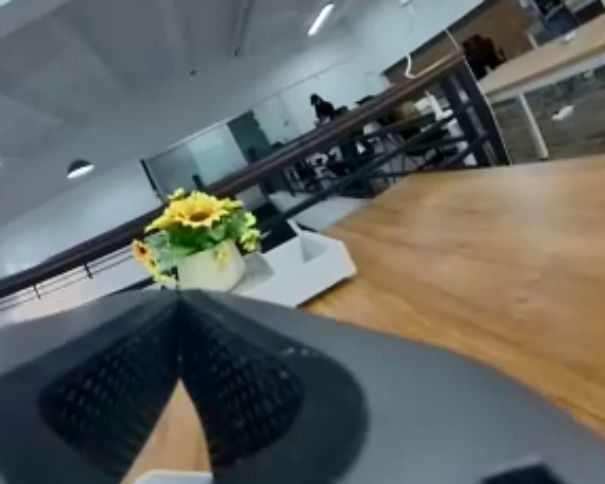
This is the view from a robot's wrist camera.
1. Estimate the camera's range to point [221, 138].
approximately 600.4 cm
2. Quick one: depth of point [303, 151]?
approximately 127.2 cm
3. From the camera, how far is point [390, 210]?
approximately 84.3 cm
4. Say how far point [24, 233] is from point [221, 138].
approximately 461.0 cm
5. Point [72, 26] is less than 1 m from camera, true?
no
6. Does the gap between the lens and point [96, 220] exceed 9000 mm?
no
